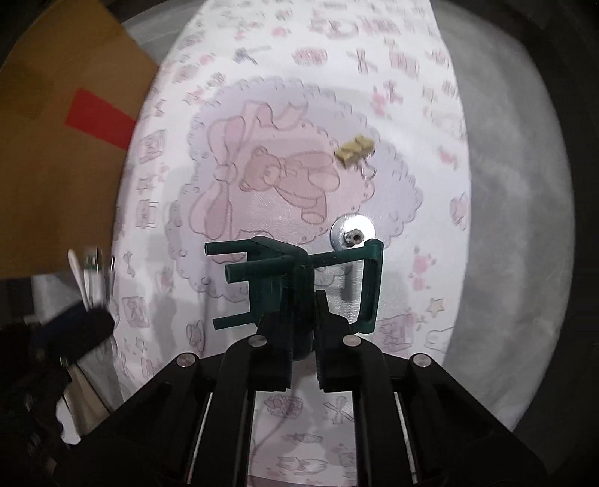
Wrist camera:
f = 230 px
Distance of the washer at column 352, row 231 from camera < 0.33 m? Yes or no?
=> Yes.
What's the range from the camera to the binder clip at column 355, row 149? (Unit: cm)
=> ~18.6 cm.
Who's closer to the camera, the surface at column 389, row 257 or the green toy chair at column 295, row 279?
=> The green toy chair at column 295, row 279.
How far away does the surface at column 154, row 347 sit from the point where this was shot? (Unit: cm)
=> ~20.2 cm.
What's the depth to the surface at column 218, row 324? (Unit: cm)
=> ~15.0 cm.
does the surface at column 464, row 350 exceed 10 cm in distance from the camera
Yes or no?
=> Yes.
